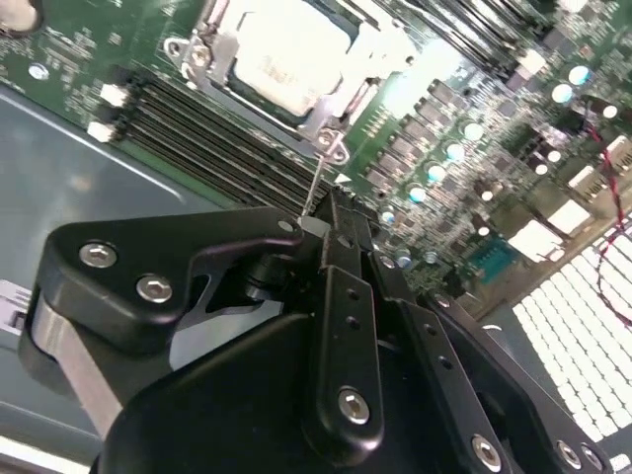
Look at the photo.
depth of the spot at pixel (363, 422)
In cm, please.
About 6.1cm from the camera.

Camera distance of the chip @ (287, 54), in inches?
It's about 6.8in away.

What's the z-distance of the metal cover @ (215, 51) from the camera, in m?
Estimated at 0.175m.

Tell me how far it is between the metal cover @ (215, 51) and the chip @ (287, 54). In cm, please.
They're about 3.3cm apart.

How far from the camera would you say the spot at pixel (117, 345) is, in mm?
Roughly 67mm.

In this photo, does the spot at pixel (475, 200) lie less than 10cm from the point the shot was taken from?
Nope.

